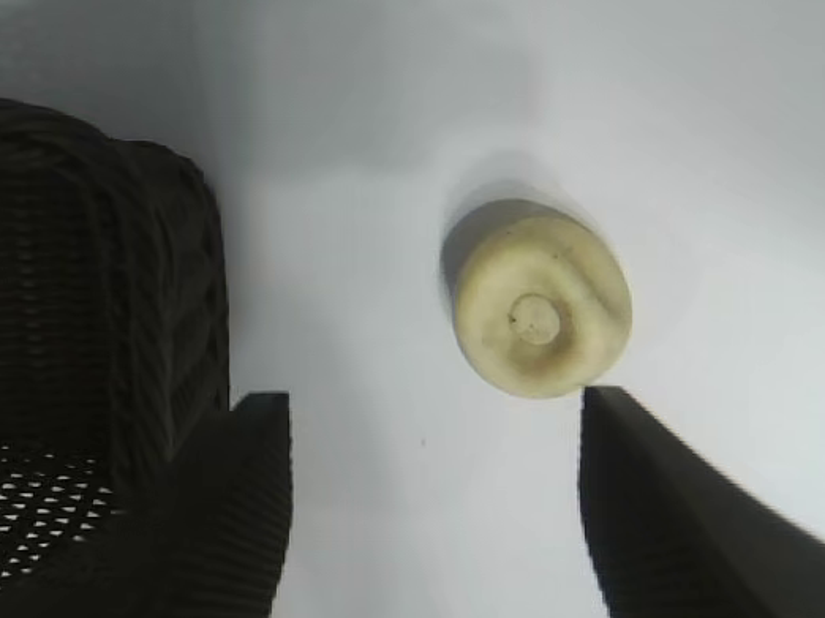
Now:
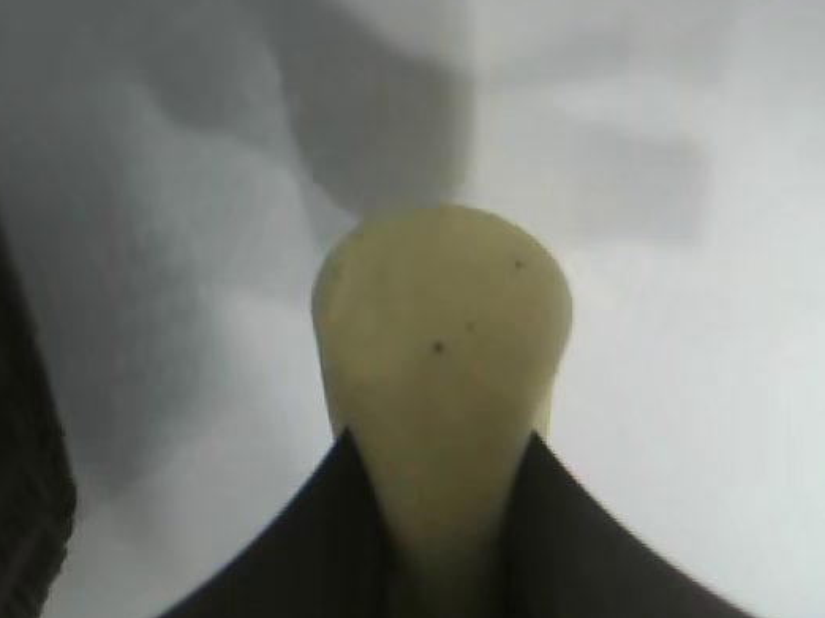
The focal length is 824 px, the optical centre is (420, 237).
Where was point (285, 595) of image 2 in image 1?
on the gripper
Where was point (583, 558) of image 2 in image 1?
on the gripper
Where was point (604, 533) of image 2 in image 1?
on the gripper
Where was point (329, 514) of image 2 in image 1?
on the gripper
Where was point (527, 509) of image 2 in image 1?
on the gripper
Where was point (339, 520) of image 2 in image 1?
on the gripper
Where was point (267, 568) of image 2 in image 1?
on the gripper
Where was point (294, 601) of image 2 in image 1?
on the gripper
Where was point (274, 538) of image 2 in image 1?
on the gripper
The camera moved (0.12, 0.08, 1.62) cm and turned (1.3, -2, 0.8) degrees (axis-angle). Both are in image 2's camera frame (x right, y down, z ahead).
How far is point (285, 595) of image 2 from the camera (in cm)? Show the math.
Same point in image 1: it moves with the camera, so can't triangulate
Depth by eye ≈ 7.1 cm
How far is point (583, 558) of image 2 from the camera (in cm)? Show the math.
Same point in image 1: it moves with the camera, so can't triangulate
Depth by eye ≈ 7.7 cm
